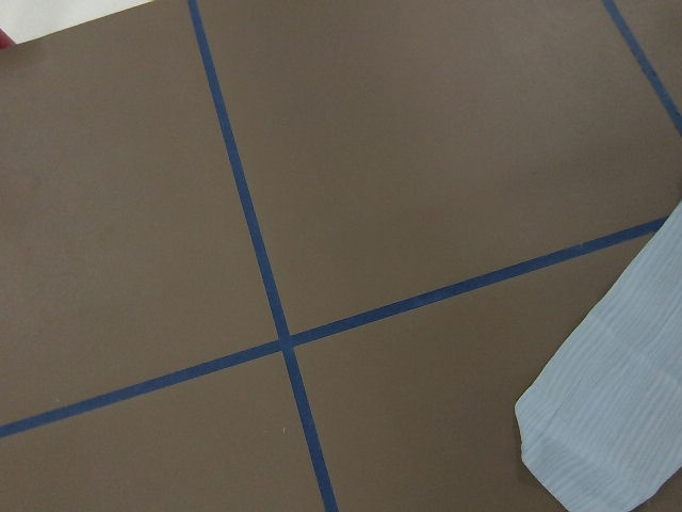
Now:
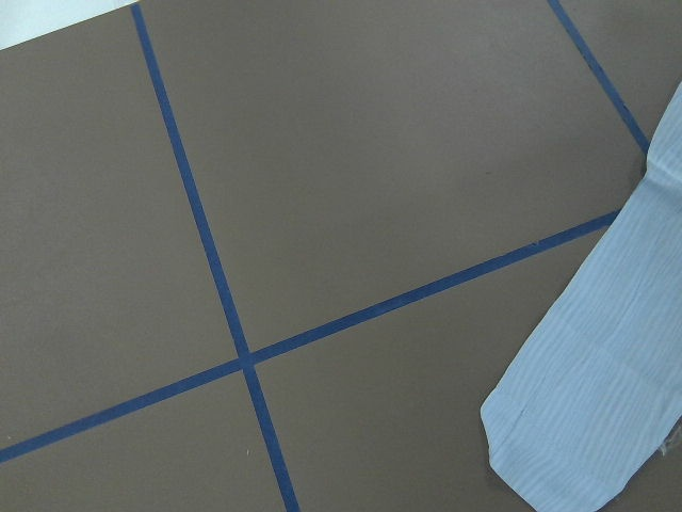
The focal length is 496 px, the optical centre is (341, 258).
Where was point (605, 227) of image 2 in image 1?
[652, 233]
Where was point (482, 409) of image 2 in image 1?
[516, 405]
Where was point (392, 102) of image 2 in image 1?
[442, 97]
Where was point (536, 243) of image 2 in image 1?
[580, 245]
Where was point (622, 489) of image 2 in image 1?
[655, 493]
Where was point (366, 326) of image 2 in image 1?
[405, 317]
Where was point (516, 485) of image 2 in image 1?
[547, 482]
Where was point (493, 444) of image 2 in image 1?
[527, 440]
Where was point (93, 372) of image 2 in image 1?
[139, 345]
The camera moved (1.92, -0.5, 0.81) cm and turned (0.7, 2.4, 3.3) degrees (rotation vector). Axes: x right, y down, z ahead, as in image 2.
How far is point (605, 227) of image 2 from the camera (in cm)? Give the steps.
In image 1: (652, 233)
Lens distortion: small
With the camera's turn undone = (652, 233) rotated by (-0.7, -2.4, -3.3) degrees = (622, 223)
Shift in x = 622 - 605 = 17 px
Pixels from centre = 622 - 341 = 281 px
Depth = (focal length × move right - pixels from centre × move ahead) / shift = (496 × 1.92 - 281 × 0.81) / 17 = (952.32 - 227.61) / 17 = 724.71 / 17 = 42.6 cm
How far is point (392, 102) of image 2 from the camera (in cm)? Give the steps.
In image 1: (442, 97)
Lens distortion: small
With the camera's turn undone = (442, 97) rotated by (-0.7, -2.4, -3.3) degrees = (411, 100)
Shift in x = 411 - 392 = 19 px
Pixels from centre = 411 - 341 = 70 px
Depth = (focal length × move right - pixels from centre × move ahead) / shift = (496 × 1.92 - 70 × 0.81) / 19 = (952.32 - 56.7) / 19 = 895.62 / 19 = 47.1 cm
